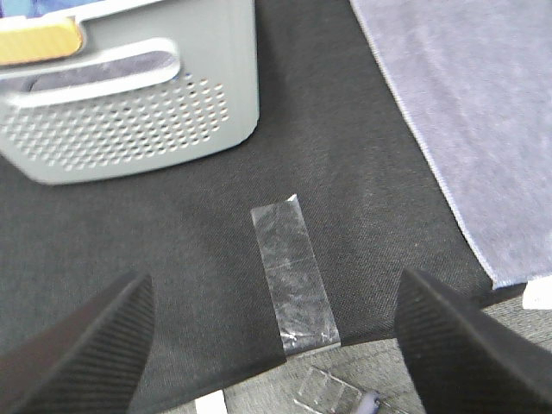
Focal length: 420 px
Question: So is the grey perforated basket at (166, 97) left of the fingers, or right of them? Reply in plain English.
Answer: The grey perforated basket? left.

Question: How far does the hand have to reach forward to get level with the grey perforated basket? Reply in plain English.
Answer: That'd be 8.8in.

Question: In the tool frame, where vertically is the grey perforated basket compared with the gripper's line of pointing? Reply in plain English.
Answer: 0.9in up.

